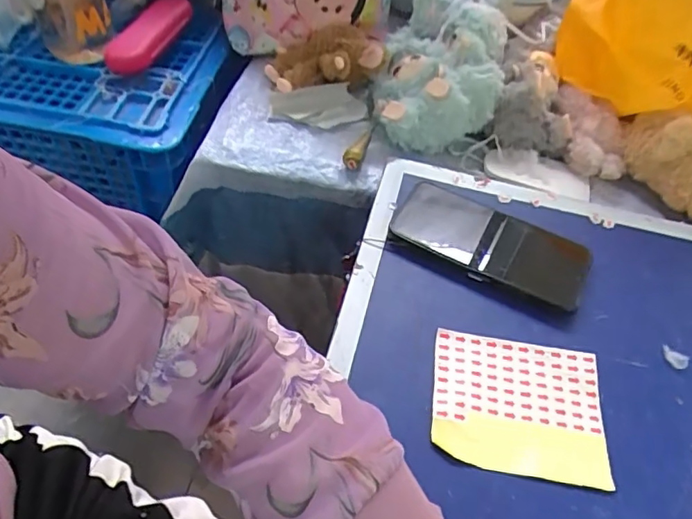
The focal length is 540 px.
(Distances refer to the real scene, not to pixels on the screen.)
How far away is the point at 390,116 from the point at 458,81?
3.05 inches

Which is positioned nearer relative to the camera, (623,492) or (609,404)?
(623,492)

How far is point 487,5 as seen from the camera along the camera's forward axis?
56.7 cm

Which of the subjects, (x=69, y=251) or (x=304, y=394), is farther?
(x=304, y=394)

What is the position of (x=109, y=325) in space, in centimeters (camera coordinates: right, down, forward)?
(-11.7, 3.2, 26.6)

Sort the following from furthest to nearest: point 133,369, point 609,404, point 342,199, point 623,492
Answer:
1. point 342,199
2. point 609,404
3. point 623,492
4. point 133,369

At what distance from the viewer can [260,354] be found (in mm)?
312

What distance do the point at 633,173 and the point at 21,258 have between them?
558 mm

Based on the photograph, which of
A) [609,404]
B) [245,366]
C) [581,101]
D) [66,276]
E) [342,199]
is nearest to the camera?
[66,276]

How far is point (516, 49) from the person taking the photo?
0.61 metres

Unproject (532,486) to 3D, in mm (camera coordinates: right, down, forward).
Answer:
(122, 148, 351)

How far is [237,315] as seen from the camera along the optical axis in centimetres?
32.6

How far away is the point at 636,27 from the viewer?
2.098 feet

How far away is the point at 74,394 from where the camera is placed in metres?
0.28

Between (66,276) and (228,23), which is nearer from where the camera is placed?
(66,276)

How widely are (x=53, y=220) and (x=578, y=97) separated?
558 mm

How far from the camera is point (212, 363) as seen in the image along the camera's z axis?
0.30 metres

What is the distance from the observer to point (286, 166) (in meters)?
0.54

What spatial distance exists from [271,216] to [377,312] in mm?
213

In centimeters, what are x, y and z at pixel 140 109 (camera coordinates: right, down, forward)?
(-22.3, -16.2, 58.2)

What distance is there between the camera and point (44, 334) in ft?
0.82

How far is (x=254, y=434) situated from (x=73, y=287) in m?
0.12

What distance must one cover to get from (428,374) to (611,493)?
0.14 metres
